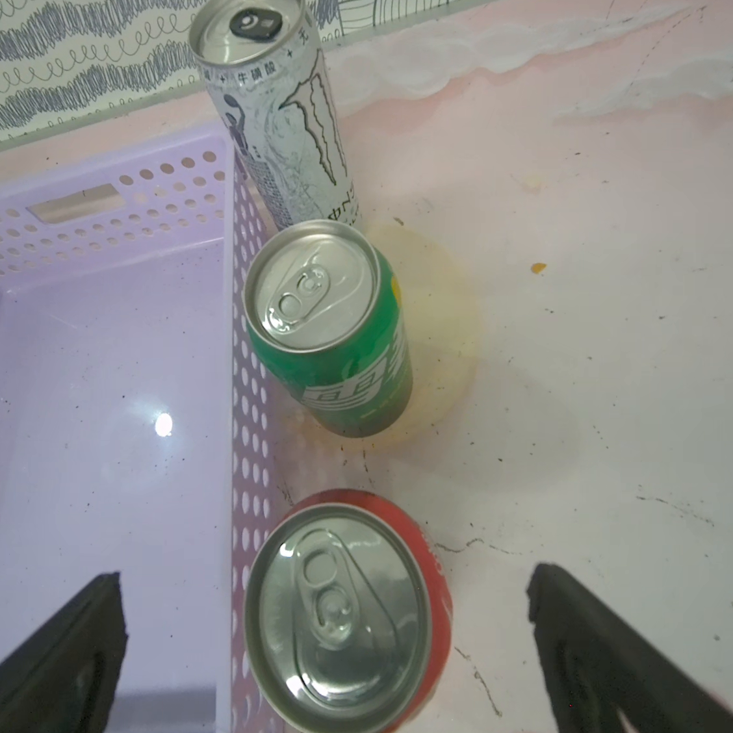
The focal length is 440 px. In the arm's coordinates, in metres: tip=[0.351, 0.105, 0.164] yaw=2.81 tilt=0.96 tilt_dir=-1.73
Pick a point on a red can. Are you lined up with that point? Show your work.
Red can: at (340, 623)
Where the gripper would land, going straight down: (353, 592)
Offset right in the image ≈ -0.004 m
Offset up in the image ≈ -0.007 m
Image right, in the arm's axes = (cos(yaw), sin(yaw)) = (cos(2.81), sin(2.81)) = (-0.946, 0.326)
Image up, in the arm's axes = (-sin(yaw), cos(yaw)) = (-0.326, -0.946)
Move = offset right · image right + offset up · image up = -0.004 · (-0.946, 0.326) + (-0.007) · (-0.326, -0.946) = (0.006, 0.005) m
Goal = tip + move = (0.351, 0.105) + (0.006, 0.005) = (0.357, 0.110) m
Distance to move = √(0.006² + 0.005²) = 0.008 m
Lined up (within 0.02 m)? 0.008 < 0.02, so yes
